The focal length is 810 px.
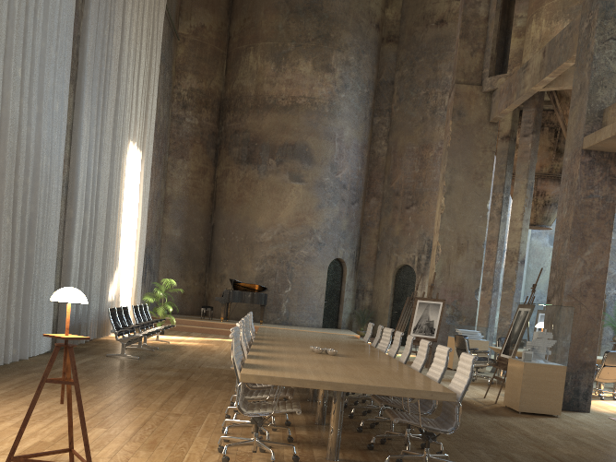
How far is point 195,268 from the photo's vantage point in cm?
2650

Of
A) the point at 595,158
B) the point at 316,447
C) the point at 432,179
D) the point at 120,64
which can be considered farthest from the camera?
the point at 432,179

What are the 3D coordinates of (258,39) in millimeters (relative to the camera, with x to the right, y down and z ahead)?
(-1563, -5888, 26416)

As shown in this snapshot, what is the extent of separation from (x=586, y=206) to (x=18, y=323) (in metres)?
8.36

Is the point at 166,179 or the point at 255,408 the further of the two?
the point at 166,179

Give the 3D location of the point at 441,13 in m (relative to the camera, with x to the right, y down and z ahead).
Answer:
(4.10, -6.63, 26.75)

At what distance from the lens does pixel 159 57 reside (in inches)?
861

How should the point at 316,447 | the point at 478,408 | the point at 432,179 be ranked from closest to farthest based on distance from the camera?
the point at 316,447 → the point at 478,408 → the point at 432,179

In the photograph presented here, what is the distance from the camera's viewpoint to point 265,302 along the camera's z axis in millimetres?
24218

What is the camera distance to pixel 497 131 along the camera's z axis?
63.9 ft

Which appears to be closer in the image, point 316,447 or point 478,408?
point 316,447

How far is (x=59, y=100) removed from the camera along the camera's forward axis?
41.6 ft

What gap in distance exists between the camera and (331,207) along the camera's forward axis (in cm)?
2607

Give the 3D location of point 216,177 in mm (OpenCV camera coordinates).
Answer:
(-3061, -1752, 27446)

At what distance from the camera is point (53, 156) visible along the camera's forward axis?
12.3m

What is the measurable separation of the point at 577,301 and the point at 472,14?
9551mm

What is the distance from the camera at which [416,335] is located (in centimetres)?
1747

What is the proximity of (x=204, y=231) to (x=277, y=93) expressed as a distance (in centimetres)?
495

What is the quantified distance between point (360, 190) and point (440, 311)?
1018 cm

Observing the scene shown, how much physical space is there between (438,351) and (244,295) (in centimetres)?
1665

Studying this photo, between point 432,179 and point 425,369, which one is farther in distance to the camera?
point 432,179

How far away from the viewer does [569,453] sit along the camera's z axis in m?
8.28

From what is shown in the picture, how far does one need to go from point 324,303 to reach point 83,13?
13.6 m
